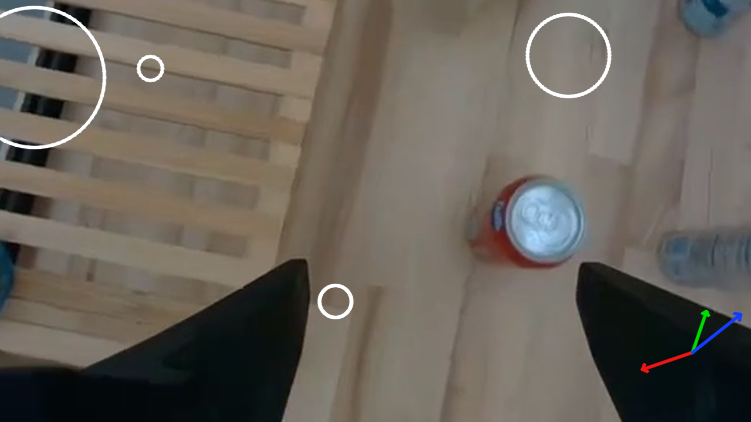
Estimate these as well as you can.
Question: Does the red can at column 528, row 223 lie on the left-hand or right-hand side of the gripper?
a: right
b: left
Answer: a

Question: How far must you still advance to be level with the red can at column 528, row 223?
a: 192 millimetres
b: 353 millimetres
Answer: a

